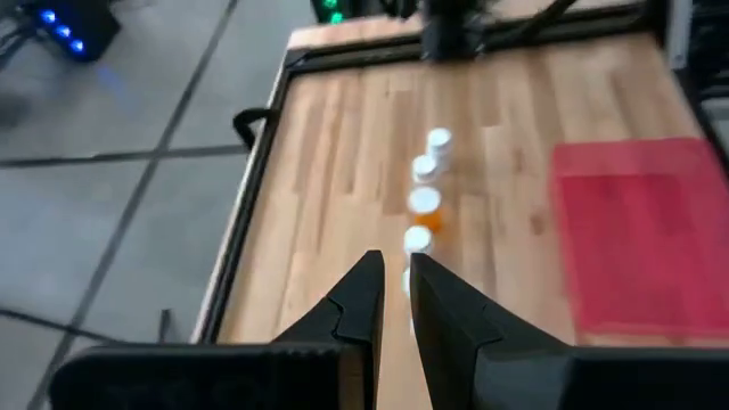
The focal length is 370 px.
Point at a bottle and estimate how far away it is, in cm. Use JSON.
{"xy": [424, 199], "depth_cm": 52.8}
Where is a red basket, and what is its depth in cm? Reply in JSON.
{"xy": [641, 193], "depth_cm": 53.1}
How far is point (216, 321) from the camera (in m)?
0.559
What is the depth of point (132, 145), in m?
2.306
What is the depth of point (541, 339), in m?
0.061
